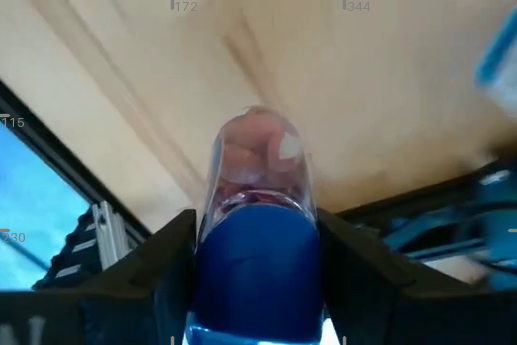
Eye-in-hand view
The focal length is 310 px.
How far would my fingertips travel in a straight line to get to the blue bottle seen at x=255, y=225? around 2.9 cm
